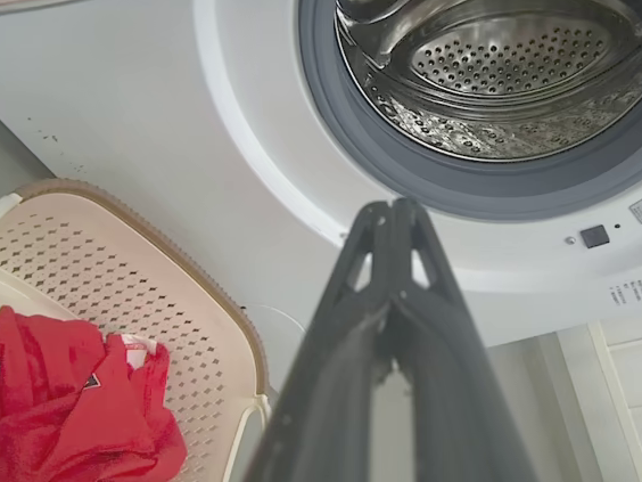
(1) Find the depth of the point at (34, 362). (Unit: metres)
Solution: Roughly 0.514m from the viewpoint.
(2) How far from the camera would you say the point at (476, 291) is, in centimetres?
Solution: Around 56.4cm.
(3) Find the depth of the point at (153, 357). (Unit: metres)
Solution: Maybe 0.615m.
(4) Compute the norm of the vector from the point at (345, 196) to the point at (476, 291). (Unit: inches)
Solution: I'd say 6.5in.
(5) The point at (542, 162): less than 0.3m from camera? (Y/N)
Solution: N
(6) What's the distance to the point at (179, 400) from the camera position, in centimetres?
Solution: It's about 61.1cm away.
